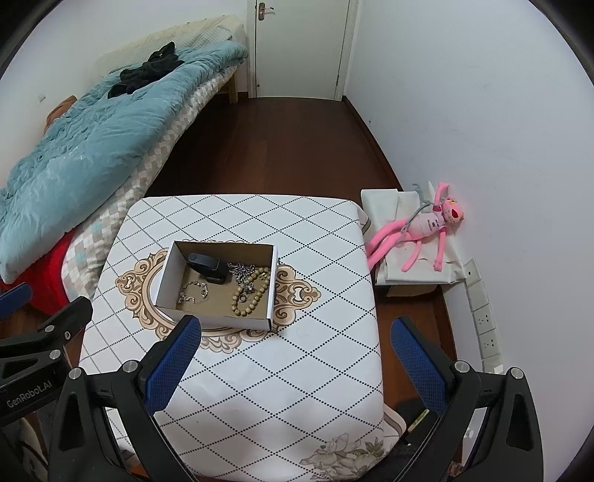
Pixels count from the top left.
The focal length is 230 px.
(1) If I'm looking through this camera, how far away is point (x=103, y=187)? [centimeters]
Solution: 41.8 centimeters.
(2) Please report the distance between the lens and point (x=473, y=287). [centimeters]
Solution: 61.3 centimeters from the camera.
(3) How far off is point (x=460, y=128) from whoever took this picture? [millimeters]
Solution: I'd say 589 millimeters.
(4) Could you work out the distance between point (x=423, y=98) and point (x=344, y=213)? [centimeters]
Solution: Close to 84.8 centimeters.
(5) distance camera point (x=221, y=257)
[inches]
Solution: Looks like 15.1 inches.
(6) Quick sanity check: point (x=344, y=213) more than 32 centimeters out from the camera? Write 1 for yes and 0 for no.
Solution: 1
